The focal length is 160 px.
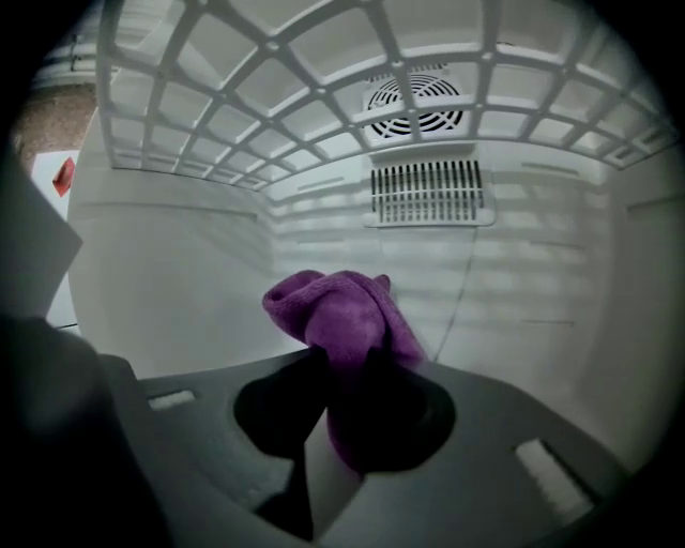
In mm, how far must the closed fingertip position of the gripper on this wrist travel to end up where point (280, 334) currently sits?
129

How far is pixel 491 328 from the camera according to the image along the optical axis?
0.308ft

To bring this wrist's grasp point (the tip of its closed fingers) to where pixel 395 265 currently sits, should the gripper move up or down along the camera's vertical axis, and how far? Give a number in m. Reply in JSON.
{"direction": "up", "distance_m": 0.057}

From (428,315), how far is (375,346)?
5.6 cm

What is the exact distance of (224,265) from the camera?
142 millimetres

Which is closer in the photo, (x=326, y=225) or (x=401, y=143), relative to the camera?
(x=401, y=143)

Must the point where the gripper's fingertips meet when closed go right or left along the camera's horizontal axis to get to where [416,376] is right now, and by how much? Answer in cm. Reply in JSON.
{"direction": "right", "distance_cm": 3.8}

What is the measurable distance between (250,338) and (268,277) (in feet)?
0.253

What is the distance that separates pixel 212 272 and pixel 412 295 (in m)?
0.185

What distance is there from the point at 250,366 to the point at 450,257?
0.140 meters

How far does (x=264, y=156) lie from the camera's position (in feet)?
0.327

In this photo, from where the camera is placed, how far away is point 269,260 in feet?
0.616

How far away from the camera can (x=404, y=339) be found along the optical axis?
0.088 metres

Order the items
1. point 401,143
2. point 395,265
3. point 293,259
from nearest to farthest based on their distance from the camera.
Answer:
point 401,143, point 395,265, point 293,259

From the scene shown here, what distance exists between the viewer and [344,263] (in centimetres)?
14.7

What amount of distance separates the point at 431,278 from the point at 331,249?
0.092m

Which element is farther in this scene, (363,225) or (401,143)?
(363,225)

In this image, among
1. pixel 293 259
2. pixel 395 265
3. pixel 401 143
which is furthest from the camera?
pixel 293 259

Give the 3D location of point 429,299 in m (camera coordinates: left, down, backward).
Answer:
(-0.065, 0.022, -0.116)

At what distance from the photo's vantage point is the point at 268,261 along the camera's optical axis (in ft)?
0.614

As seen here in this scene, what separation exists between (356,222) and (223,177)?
0.139 metres

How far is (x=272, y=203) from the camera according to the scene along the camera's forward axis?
18.1 centimetres

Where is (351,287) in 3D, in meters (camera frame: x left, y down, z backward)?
(-0.003, 0.009, -0.090)

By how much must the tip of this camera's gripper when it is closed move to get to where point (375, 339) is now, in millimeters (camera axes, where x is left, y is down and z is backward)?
(-24, -13, 17)

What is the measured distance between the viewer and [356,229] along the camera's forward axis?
0.139m

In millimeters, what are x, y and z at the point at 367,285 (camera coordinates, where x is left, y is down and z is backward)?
(-13, 8, -93)

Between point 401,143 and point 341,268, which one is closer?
point 401,143
